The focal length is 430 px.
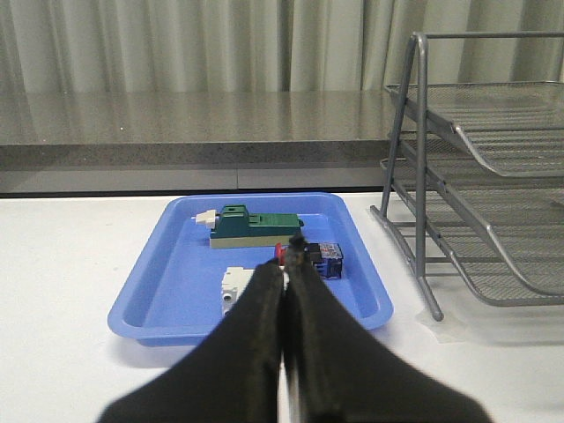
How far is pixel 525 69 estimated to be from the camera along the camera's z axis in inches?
51.30

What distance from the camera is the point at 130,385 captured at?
1.180 ft

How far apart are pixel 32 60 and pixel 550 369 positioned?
1353 mm

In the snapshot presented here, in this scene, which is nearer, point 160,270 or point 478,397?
point 478,397

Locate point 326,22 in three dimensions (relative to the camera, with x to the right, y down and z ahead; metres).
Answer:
(0.123, -0.478, 1.223)

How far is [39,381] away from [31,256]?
244 mm

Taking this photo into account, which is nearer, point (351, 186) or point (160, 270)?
point (160, 270)

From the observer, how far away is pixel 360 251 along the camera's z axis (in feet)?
1.645

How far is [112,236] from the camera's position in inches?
24.01

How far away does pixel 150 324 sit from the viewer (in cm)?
42.3

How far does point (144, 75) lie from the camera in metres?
1.268

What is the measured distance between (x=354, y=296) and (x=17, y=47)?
3.918 ft

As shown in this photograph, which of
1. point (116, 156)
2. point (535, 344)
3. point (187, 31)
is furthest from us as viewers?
point (187, 31)

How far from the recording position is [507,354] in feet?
1.267

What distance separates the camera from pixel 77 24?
119.2 cm

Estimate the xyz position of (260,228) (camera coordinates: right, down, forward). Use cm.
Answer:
(-2.9, 4.8, 56.1)

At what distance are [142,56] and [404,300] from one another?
107.6cm

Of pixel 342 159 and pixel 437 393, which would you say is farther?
pixel 342 159

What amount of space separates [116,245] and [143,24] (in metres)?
0.858

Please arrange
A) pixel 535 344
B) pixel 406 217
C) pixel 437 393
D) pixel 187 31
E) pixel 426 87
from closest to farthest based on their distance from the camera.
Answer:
pixel 437 393, pixel 535 344, pixel 426 87, pixel 406 217, pixel 187 31

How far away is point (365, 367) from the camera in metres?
0.068

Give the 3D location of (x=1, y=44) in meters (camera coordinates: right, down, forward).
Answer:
(-0.776, -0.407, 1.199)

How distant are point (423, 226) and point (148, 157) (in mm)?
469
